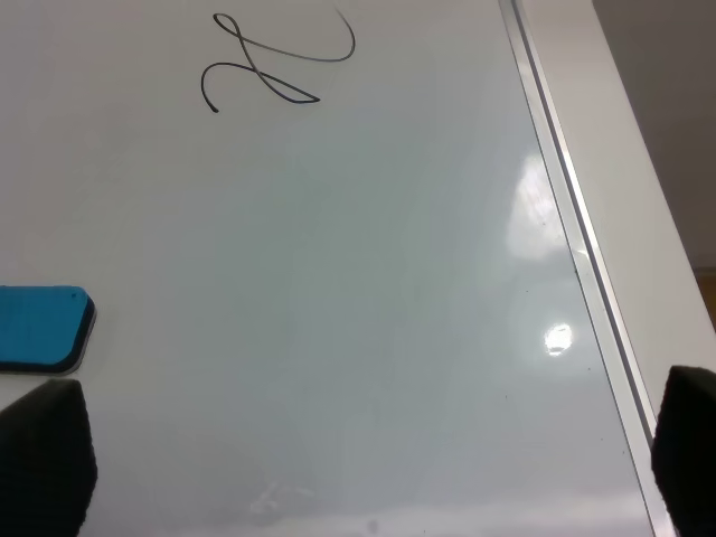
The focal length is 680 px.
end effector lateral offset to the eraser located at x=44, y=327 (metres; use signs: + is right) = -0.185
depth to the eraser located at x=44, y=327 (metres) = 0.416
